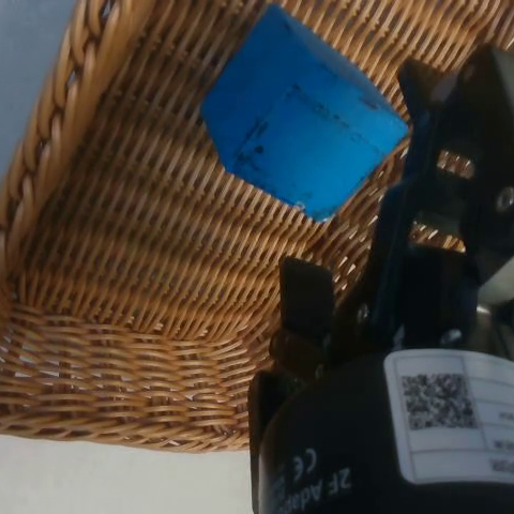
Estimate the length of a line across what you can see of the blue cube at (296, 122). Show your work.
True span ~ 6.8 cm
Edges: (226, 66), (366, 177)
Span in pixels = sqrt((366 - 226)**2 + (177 - 66)**2) = 179 px
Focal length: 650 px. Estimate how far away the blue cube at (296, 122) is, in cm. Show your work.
Distance from the camera = focal length * true span / span in pixels = 650 * 6.8 / 179 = 24.7 cm
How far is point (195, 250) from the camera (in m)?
0.315
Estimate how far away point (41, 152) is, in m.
0.214
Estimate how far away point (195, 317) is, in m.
0.345
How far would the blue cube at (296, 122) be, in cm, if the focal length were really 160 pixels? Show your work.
Distance from the camera = focal length * true span / span in pixels = 160 * 6.8 / 179 = 6.1 cm
